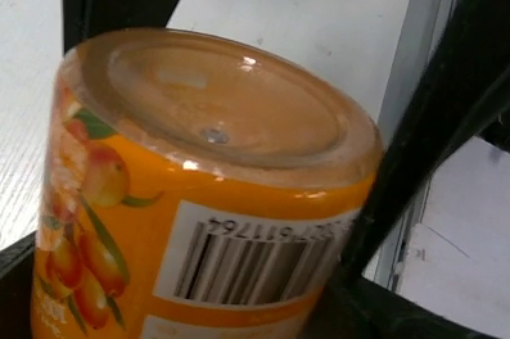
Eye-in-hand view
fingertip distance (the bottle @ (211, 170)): 7.8 cm
